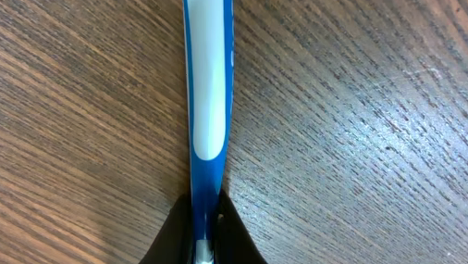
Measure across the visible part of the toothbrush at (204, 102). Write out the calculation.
Physical size ~ 1.1 cm
Edges: (188, 103), (231, 101)
Size in pixels = sqrt((231 - 188)**2 + (103 - 101)**2) = 43 px
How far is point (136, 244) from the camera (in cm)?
10.5
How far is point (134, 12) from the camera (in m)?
0.066
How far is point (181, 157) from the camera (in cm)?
8.7
